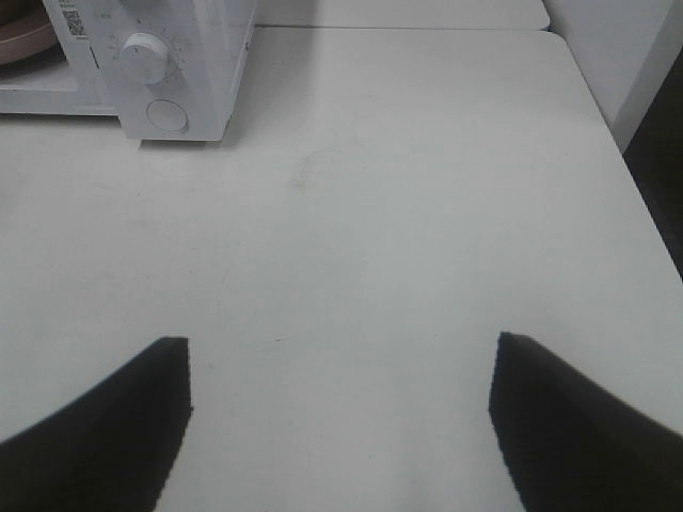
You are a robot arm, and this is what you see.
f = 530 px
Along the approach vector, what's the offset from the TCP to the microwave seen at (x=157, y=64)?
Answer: roughly 14.0 in
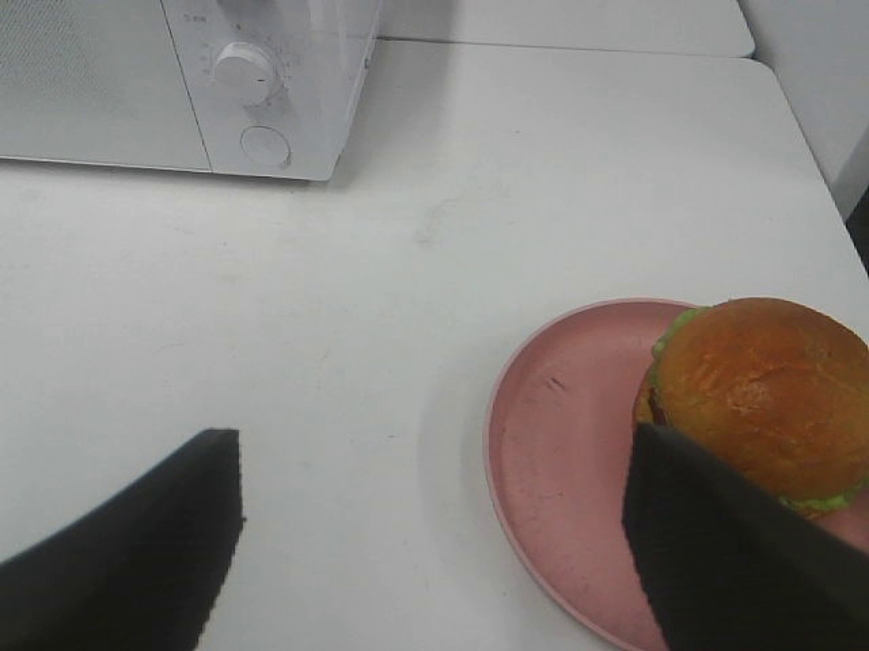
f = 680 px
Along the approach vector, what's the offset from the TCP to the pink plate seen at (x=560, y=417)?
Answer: roughly 9.6 in
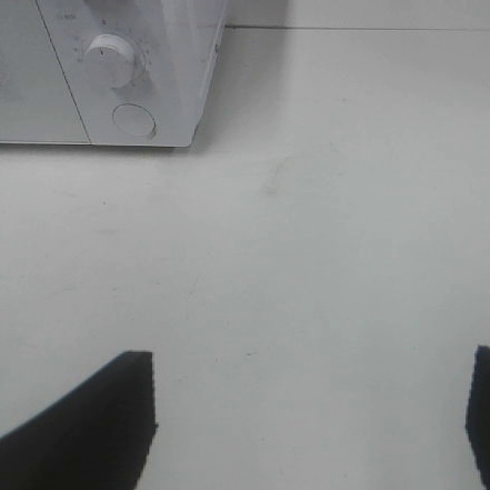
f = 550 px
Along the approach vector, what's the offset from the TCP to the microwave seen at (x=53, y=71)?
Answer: roughly 15.0 in
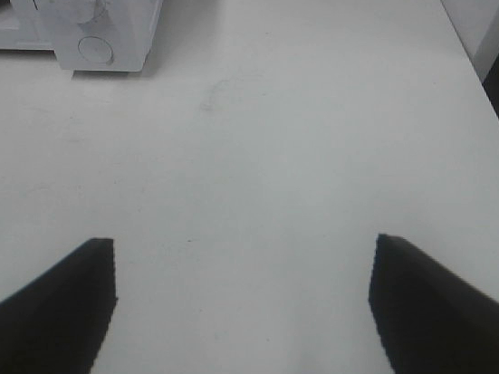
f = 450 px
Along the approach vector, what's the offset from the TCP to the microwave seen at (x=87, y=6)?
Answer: roughly 14.0 in
